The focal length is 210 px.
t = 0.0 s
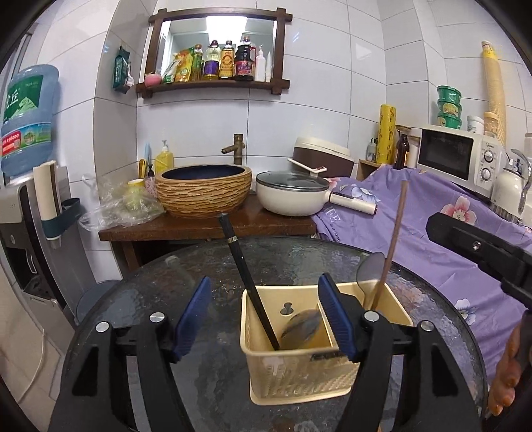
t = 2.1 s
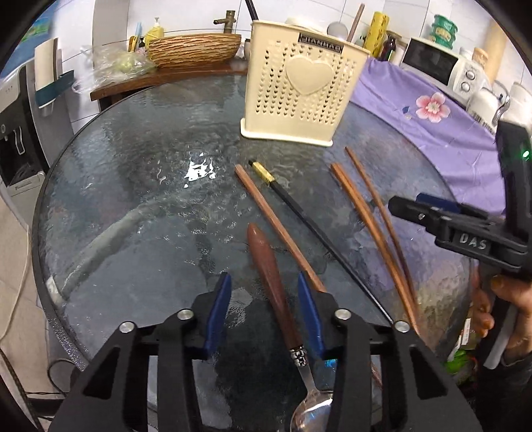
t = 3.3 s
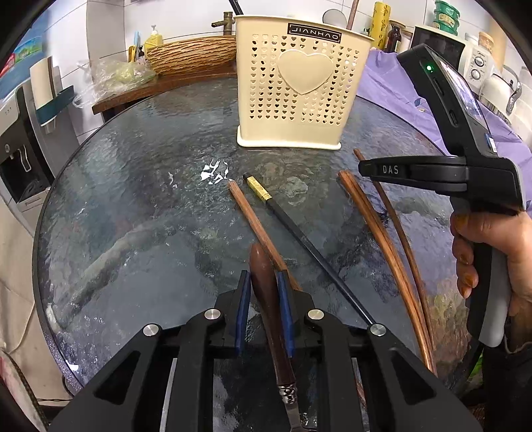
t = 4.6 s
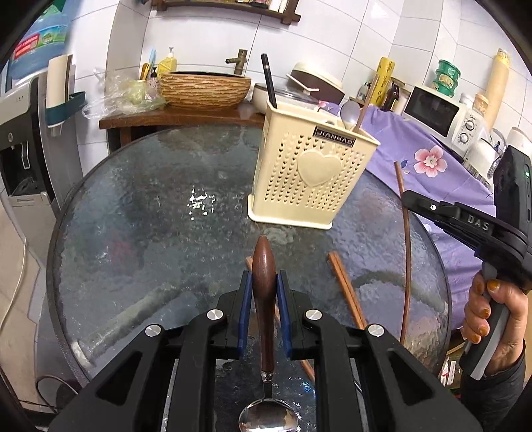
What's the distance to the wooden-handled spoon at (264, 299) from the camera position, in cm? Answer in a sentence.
It's roughly 11.5 centimeters from the lens.
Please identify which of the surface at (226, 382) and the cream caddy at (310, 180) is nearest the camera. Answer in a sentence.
It's the surface at (226, 382).
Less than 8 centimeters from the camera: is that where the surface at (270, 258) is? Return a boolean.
false
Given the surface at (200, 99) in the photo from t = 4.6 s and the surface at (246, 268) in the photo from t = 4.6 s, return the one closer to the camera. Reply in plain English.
Going with the surface at (246, 268) in the photo from t = 4.6 s.
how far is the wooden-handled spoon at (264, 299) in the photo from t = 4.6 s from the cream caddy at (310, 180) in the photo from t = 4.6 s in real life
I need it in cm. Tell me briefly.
Best guess: 17.3 centimeters.
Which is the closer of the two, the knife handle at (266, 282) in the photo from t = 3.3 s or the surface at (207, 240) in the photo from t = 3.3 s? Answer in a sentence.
The nearer one is the knife handle at (266, 282) in the photo from t = 3.3 s.
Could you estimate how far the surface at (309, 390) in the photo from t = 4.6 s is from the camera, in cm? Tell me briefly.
13.9 centimeters from the camera.
